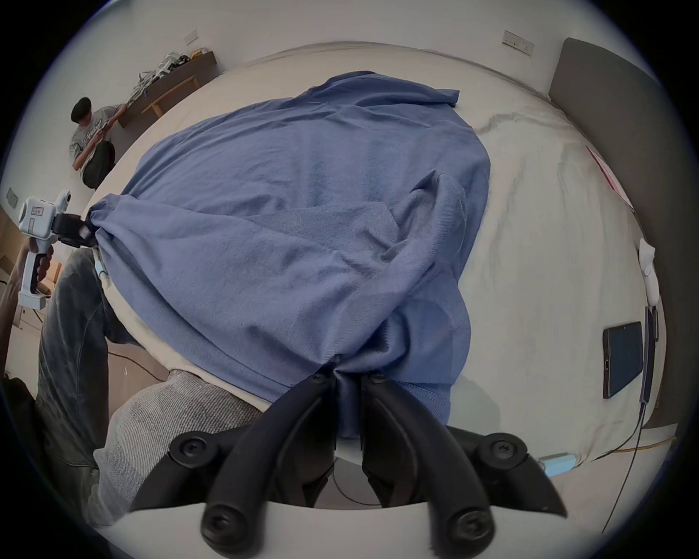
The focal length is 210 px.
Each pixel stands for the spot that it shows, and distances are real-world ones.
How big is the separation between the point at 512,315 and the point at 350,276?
0.413 feet

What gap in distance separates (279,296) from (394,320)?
0.075 meters

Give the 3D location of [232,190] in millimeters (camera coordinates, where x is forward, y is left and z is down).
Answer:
(197, 133, -102)

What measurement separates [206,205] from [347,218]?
0.567ft

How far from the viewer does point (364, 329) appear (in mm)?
104

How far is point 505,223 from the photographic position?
14.5 centimetres

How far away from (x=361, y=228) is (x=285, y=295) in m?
0.072

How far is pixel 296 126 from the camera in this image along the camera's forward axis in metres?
0.227

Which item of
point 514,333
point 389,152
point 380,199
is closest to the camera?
point 514,333

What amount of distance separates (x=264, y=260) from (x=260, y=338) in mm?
58

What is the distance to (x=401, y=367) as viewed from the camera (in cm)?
10.7

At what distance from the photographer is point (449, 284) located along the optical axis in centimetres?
12.7

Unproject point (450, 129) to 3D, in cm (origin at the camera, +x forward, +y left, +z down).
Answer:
(18.2, -11.9, -17.8)

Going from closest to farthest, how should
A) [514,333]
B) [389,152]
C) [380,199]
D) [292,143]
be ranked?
[514,333] → [380,199] → [389,152] → [292,143]

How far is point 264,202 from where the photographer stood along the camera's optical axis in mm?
181

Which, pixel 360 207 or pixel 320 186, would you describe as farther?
pixel 320 186

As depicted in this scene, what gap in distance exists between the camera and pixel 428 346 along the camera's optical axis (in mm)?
110

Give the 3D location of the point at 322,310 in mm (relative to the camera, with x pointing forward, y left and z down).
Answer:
(121, 16, 18)

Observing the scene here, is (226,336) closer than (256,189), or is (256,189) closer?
(226,336)

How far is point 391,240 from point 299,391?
108mm

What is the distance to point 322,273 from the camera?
5.26 inches

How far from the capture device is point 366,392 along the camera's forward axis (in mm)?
80
